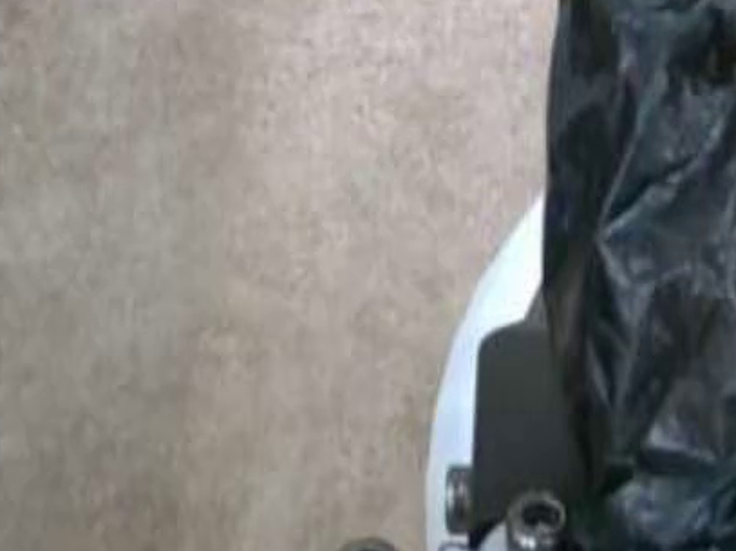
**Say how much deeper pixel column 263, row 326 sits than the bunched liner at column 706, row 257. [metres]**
About 0.446 m.

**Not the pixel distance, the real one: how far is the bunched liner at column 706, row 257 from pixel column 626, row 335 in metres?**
Best guess: 0.011 m.

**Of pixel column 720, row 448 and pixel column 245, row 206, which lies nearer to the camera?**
It's pixel column 720, row 448.

